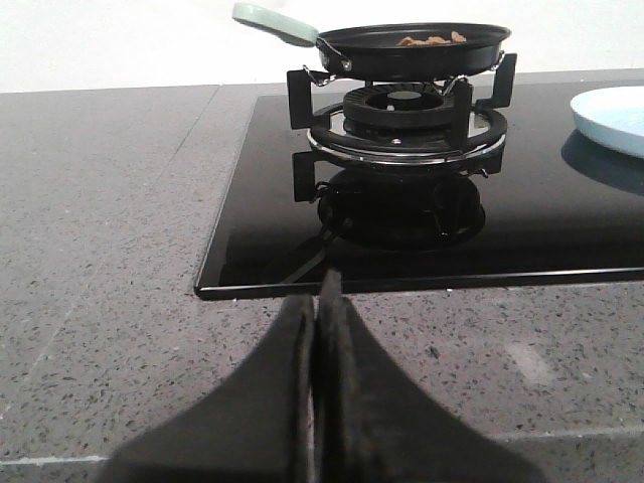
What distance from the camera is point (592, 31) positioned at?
2.271ft

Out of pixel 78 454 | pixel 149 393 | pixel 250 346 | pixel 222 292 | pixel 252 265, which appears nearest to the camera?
pixel 78 454

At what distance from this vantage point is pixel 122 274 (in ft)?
0.885

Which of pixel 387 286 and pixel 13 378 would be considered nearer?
pixel 13 378

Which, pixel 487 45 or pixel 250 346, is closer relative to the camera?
pixel 250 346

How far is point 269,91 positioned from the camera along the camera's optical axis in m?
0.659

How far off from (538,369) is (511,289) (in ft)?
0.176

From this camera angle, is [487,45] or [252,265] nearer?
[252,265]

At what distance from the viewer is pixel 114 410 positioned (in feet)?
0.610

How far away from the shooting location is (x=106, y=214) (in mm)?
336

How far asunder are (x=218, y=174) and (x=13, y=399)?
9.22 inches

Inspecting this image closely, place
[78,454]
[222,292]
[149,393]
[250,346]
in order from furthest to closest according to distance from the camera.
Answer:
[222,292]
[250,346]
[149,393]
[78,454]

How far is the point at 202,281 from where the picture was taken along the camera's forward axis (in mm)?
255

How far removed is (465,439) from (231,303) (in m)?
0.190

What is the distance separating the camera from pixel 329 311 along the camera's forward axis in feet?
0.367

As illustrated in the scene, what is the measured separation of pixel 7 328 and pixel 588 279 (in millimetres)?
280

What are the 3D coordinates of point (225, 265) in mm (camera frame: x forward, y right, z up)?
(268, -53, -25)

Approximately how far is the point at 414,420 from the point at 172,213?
0.956 ft

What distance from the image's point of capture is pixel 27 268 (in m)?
0.279

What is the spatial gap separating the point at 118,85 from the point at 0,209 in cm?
39.1

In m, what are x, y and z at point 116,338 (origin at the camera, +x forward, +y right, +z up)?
(0.222, -0.092, -0.053)

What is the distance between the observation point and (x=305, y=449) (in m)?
0.076

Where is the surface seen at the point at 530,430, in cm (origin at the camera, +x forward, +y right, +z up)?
(17.2, 7.2, -7.3)
